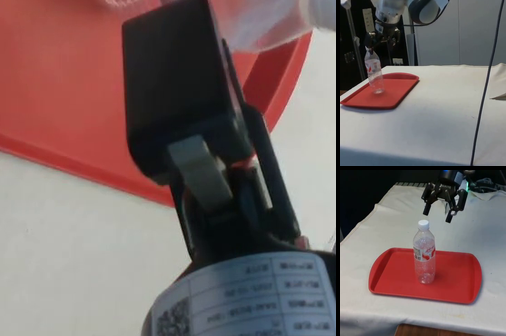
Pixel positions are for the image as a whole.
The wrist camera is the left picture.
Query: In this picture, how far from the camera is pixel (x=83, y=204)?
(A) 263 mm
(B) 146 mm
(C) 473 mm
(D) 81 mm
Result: C
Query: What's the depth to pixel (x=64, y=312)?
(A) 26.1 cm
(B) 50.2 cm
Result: B
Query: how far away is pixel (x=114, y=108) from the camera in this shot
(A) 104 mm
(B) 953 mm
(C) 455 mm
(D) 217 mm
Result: C
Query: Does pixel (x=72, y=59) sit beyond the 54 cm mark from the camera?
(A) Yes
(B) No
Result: B
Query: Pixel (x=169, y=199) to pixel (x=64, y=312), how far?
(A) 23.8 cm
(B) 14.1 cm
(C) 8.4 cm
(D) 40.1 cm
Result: B
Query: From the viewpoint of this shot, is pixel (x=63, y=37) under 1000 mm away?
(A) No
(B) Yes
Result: B
